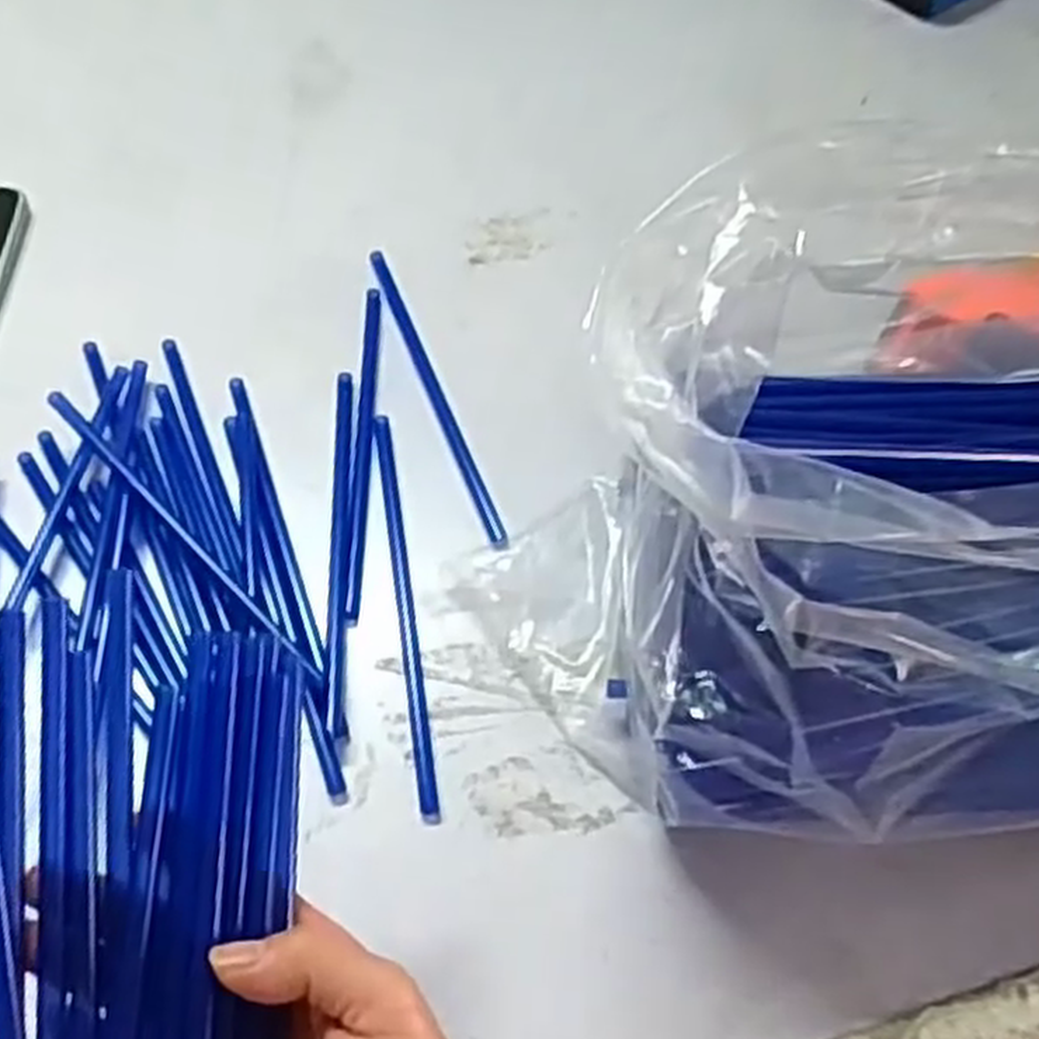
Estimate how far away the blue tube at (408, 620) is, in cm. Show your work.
Edges: (382, 415), (431, 825)
Actual span: about 19.8 cm
Span in the image = sqrt((431 - 382)^2 + (825 - 415)^2) = 413 px
Focal length: about 1090 px
Depth = focal length * actual span / span in the image = 1090 * 19.8 / 413 = 52.3 cm
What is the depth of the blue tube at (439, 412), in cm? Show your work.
Edges: (371, 253), (504, 548)
Actual span: about 17.6 cm
Span in the image = sqrt((504 - 371)^2 + (548 - 253)^2) = 324 px
Depth = focal length * actual span / span in the image = 1090 * 17.6 / 324 = 59.2 cm
